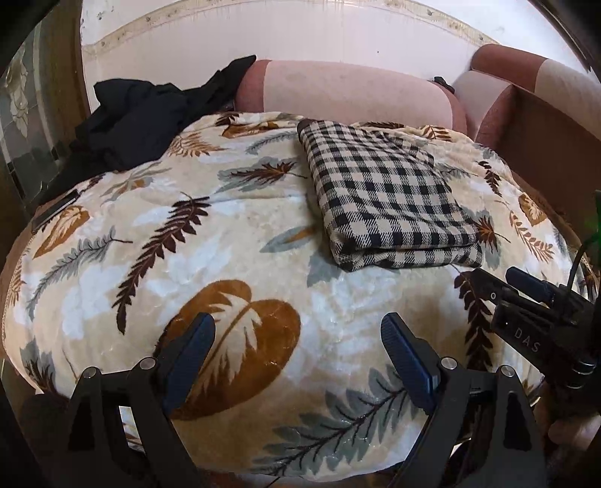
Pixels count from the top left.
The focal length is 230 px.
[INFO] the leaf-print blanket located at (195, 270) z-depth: 22.5 centimeters.
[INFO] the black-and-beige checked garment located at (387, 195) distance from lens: 26.2 centimeters.
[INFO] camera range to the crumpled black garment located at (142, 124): 39.1 centimeters.
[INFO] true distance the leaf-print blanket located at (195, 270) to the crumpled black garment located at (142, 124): 44.4 centimeters.
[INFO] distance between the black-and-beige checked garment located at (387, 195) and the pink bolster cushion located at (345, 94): 50.3 centimeters.
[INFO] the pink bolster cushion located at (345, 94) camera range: 56.5 centimeters.
